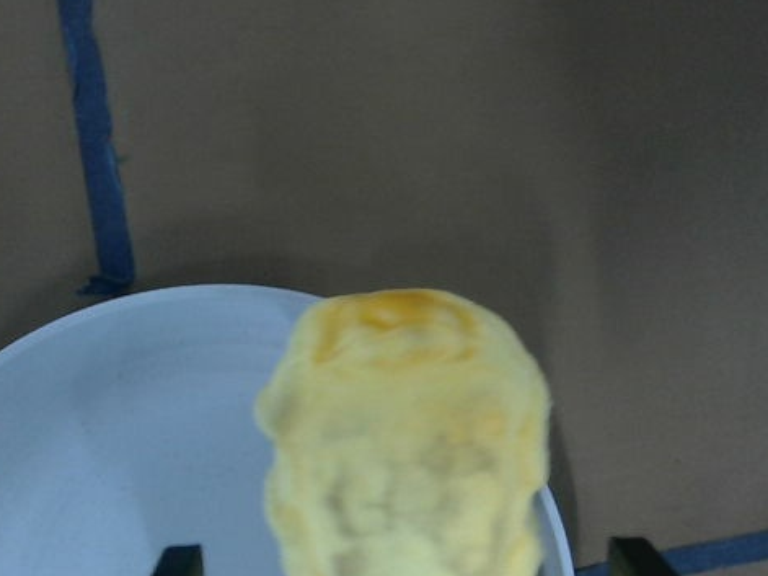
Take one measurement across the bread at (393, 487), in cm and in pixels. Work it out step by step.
True span ≈ 6.5 cm
Endpoints: (266, 487), (540, 487)
Span in pixels = 540 - 266 = 274 px
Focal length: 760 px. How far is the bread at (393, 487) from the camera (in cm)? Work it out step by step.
Depth = focal length × true span / span in pixels = 760 × 6.5 / 274 = 18.0 cm
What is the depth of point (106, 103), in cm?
22.0
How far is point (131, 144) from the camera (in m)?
0.222
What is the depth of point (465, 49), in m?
0.227
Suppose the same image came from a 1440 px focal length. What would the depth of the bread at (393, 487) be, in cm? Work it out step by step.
Depth = focal length × true span / span in pixels = 1440 × 6.5 / 274 = 34.2 cm
